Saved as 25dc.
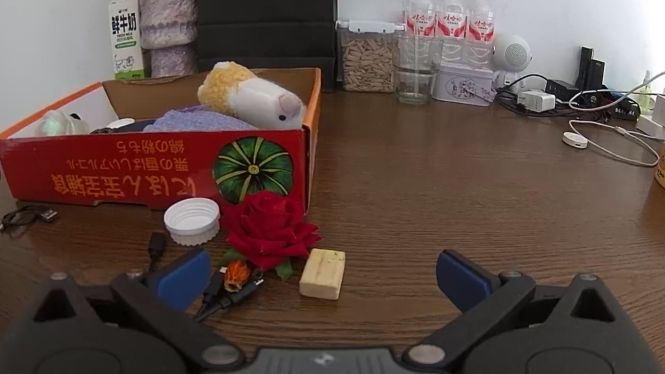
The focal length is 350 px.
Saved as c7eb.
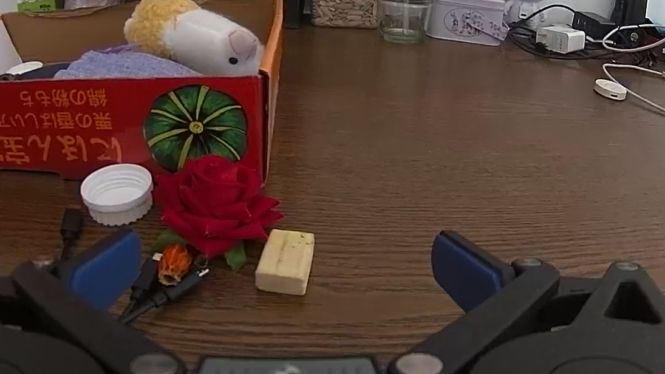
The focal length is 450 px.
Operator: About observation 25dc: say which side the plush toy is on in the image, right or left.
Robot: left
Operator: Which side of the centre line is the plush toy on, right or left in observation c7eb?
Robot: left
